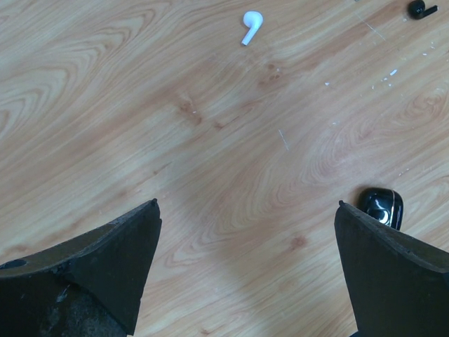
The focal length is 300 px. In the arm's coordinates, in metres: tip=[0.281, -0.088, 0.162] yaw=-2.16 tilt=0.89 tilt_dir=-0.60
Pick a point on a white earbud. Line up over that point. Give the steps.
White earbud: pixel (252, 19)
Going straight down, the gripper lands at: (243, 187)
Offset right in the picture: about 0.005 m
Offset up in the picture: about 0.162 m
Picture right, in the arm's axes = (cos(yaw), sin(yaw)) = (cos(-2.16), sin(-2.16)) = (-0.556, -0.831)
Picture up, in the arm's axes = (-sin(yaw), cos(yaw)) = (0.831, -0.556)
Move = offset right * picture right + offset up * picture up = 0.005 * (-0.556, -0.831) + 0.162 * (0.831, -0.556) = (0.132, -0.094) m
New position = tip + move = (0.281, -0.088) + (0.132, -0.094) = (0.413, -0.182) m
Length of the move = sqrt(0.132^2 + (-0.094)^2) = 0.162 m
Lined up already (within 0.02 m)? 0.162 >= 0.02, so no
